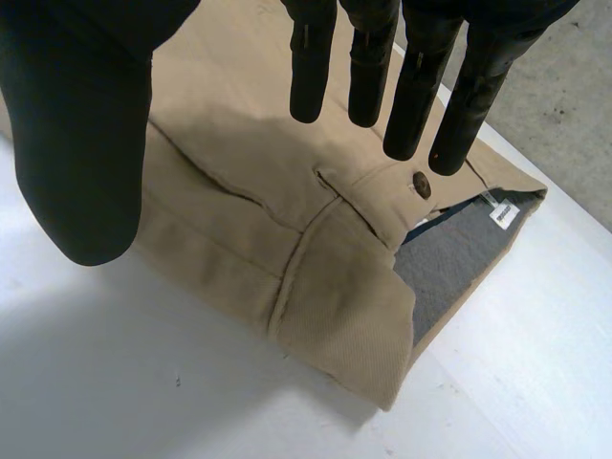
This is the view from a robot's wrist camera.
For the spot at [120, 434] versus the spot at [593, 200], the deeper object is the spot at [593, 200].
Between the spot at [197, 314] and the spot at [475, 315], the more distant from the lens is the spot at [475, 315].
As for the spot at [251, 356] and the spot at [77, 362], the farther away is the spot at [251, 356].
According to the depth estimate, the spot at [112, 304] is 0.118 metres from the camera.
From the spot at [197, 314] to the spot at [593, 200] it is 0.642 metres.
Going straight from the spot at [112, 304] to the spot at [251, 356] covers 0.048 metres.
